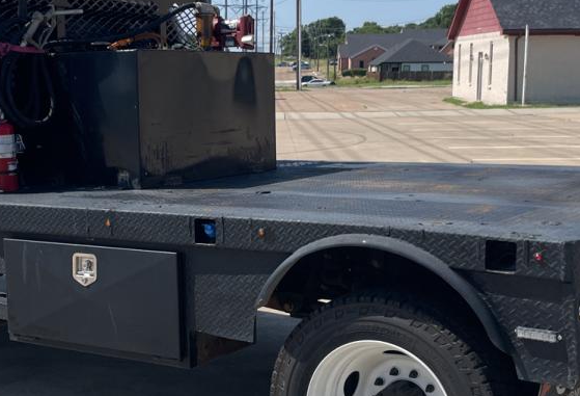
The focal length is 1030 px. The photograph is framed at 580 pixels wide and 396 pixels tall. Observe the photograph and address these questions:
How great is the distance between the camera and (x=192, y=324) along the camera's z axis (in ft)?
13.8

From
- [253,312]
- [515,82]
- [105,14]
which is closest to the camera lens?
[253,312]

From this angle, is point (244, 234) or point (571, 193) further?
point (571, 193)

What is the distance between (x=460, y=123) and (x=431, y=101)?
788 inches

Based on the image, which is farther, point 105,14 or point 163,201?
point 105,14

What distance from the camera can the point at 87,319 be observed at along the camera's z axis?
4.38 m

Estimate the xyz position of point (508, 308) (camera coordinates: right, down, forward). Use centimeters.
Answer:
(71, 36, 346)

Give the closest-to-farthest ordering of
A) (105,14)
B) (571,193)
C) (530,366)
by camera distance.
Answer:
(530,366), (571,193), (105,14)

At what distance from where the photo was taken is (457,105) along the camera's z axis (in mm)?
46797

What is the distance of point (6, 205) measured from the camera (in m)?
4.60

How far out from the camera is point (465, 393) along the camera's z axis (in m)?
3.55

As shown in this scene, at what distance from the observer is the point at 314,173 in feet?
20.3

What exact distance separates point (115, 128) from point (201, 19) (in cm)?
119

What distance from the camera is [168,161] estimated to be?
5158 millimetres

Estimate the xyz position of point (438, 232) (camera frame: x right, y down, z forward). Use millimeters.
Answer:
(499, 117, 3558)

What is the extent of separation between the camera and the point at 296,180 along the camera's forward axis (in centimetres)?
564

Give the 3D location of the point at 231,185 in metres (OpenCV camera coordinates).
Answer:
(-0.30, -0.06, 5.29)

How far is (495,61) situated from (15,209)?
43571 millimetres

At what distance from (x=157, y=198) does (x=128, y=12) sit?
1.88 meters

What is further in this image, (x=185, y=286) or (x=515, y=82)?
(x=515, y=82)

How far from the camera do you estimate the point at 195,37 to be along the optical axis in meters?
6.51

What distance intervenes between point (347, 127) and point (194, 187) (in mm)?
25891

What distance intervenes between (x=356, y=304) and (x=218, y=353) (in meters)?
0.89
